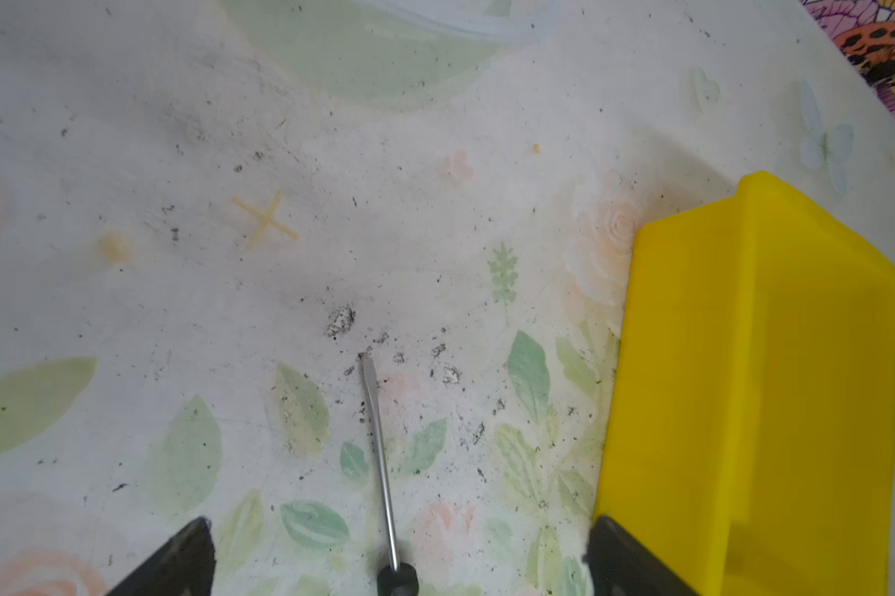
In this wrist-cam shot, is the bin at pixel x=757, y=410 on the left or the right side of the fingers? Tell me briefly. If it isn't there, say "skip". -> For the bin at pixel x=757, y=410, it's right.
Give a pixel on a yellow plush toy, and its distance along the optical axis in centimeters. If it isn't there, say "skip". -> skip
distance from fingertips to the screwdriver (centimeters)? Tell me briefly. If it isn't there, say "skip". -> 10.7 centimeters from the fingertips.
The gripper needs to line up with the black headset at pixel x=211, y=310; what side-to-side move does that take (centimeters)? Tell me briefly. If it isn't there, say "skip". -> skip
